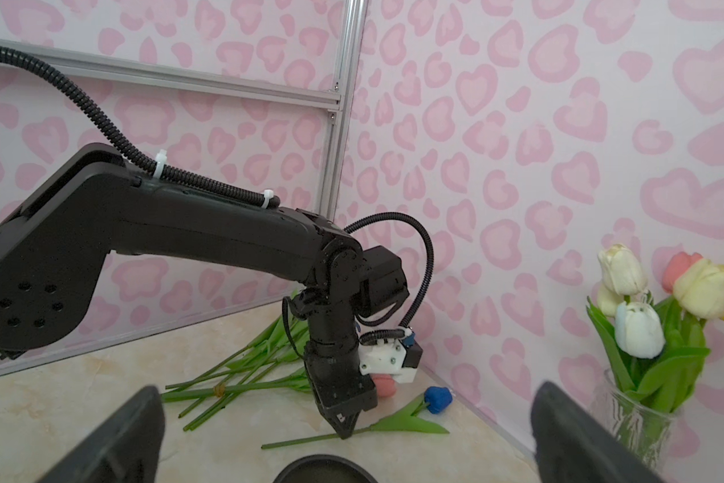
- lateral correction for the vase at pixel 639,426: right
- the vase at pixel 639,426 z distance from camera: 35.8 cm
